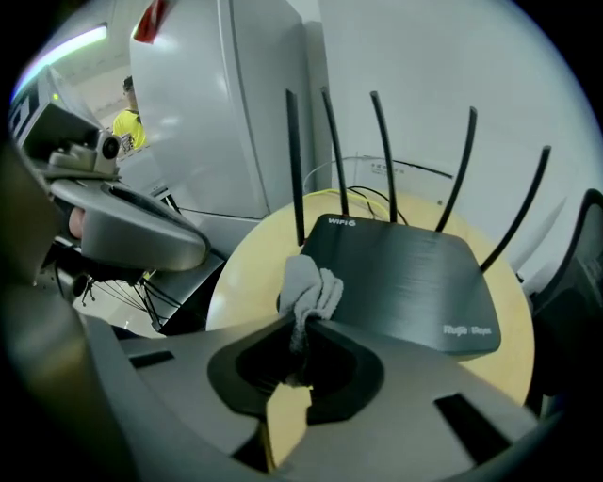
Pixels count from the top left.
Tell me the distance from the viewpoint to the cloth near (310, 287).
4.8 inches
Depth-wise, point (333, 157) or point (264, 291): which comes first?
point (264, 291)
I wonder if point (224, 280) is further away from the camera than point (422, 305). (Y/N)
Y
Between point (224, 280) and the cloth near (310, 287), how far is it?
6.1 inches
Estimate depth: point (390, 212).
8.0 inches
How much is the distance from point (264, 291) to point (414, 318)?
6.9 inches
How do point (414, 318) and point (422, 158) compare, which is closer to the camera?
point (414, 318)
